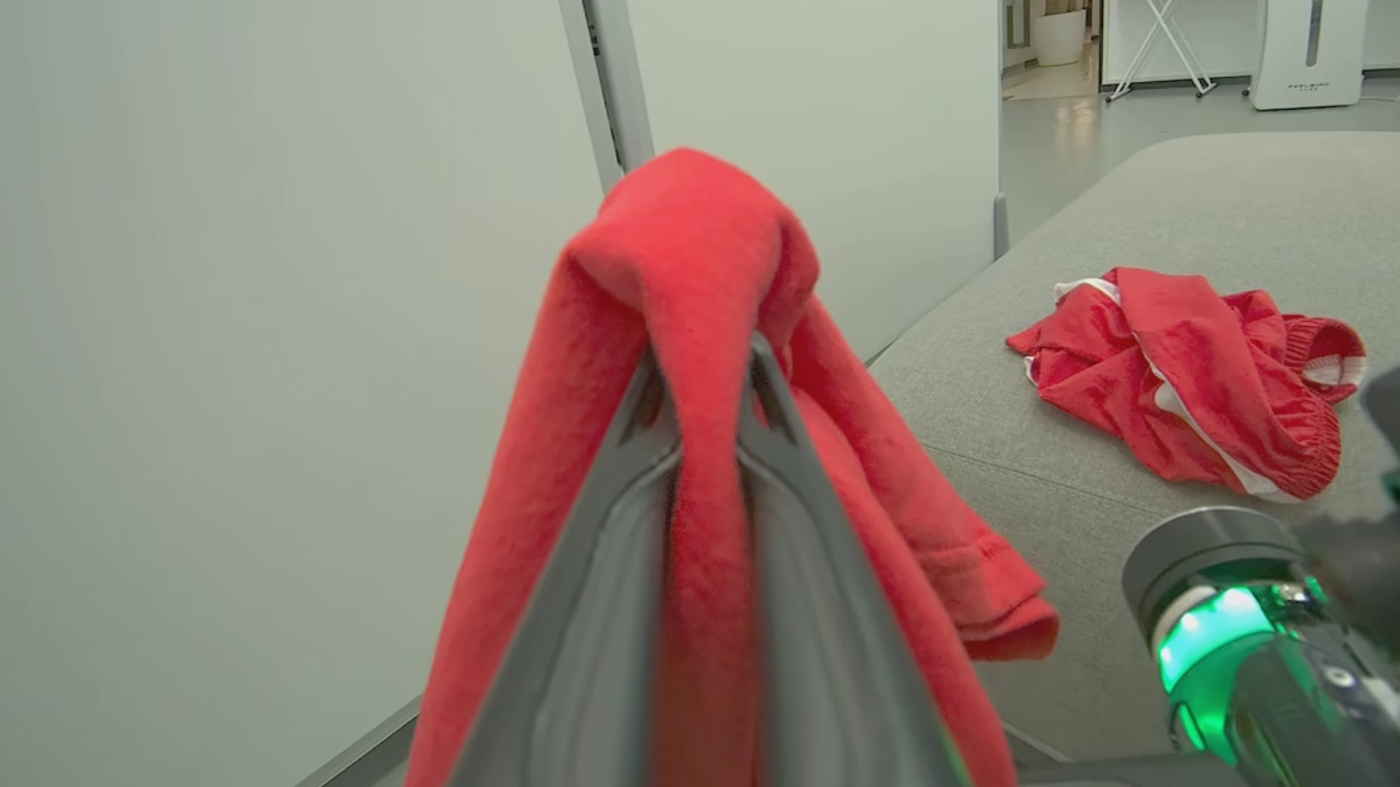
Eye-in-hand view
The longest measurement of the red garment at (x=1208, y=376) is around 20.9 centimetres.
